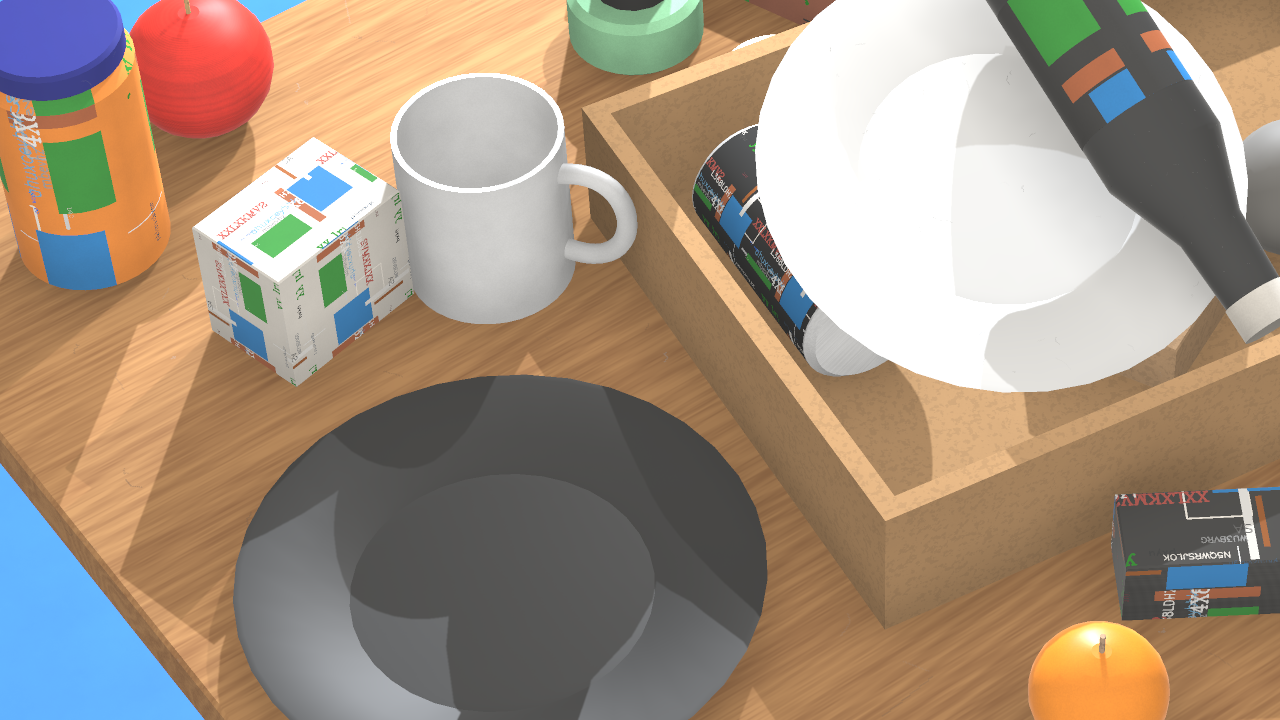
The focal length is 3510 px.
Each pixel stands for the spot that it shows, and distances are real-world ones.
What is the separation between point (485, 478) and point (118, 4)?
59.21 inches

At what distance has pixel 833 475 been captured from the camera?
155.8 centimetres

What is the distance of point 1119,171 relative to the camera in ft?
5.270

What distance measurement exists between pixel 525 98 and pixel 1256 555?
421 mm

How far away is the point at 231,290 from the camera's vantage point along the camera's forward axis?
1675 mm

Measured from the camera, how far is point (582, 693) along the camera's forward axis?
1549 mm

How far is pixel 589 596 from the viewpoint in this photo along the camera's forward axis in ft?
5.208

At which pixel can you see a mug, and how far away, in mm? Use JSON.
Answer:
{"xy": [501, 226], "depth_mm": 1665}

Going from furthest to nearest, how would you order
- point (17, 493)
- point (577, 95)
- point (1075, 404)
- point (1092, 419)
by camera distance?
point (17, 493) > point (577, 95) > point (1075, 404) > point (1092, 419)

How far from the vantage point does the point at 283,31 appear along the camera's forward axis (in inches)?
73.44

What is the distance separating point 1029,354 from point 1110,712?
0.651 ft

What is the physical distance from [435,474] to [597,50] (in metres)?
0.289

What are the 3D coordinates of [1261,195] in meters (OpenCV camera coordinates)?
(0.296, -0.078, 1.672)

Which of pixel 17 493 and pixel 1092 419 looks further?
pixel 17 493

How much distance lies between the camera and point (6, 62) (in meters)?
1.643

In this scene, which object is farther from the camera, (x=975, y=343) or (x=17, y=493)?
(x=17, y=493)

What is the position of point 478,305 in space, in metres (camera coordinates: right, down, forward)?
(-0.078, -0.026, 1.702)

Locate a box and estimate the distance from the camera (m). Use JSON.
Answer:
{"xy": [304, 260], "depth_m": 1.646}

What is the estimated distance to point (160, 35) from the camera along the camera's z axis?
1766 mm
